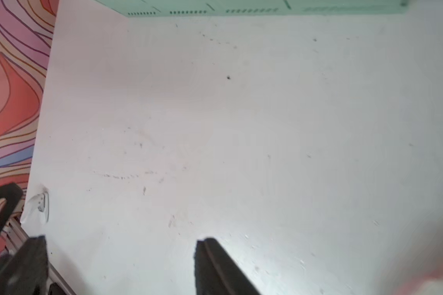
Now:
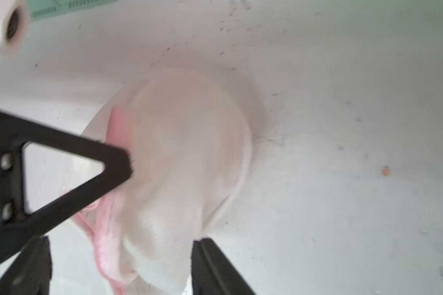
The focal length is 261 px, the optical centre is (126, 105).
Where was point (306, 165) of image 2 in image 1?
out of view
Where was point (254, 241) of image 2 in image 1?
out of view
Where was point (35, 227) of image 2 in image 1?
moved
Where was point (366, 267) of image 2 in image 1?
out of view
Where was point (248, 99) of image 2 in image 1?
out of view
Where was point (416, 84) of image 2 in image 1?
out of view
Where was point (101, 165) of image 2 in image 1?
out of view
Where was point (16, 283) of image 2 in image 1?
on the gripper
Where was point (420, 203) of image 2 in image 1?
out of view
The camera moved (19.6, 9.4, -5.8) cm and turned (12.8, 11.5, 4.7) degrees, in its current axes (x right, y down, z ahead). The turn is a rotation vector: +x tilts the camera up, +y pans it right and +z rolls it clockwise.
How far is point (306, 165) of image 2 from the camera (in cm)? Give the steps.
Same point in image 1: out of view, so can't triangulate
Depth by eye ≈ 20.0 cm
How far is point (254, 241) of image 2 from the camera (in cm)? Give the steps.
Same point in image 1: out of view, so can't triangulate
Depth by eye ≈ 20.8 cm
